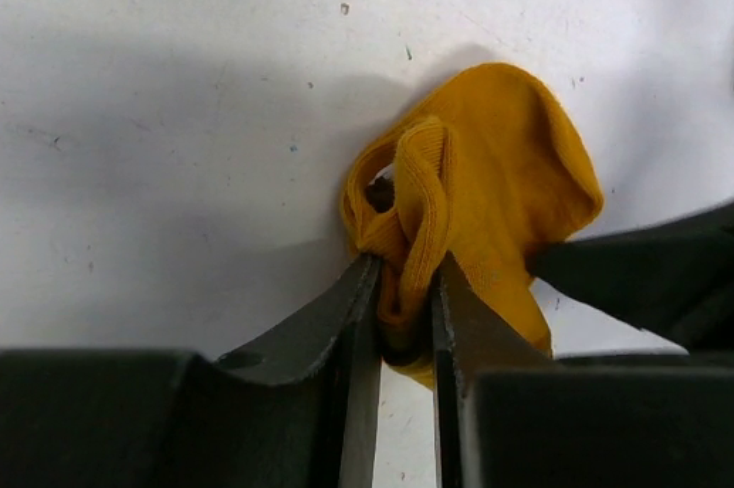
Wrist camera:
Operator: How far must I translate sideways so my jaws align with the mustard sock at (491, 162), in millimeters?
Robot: right: 24 millimeters
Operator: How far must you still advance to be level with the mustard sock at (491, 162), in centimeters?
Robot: 3.9 centimeters
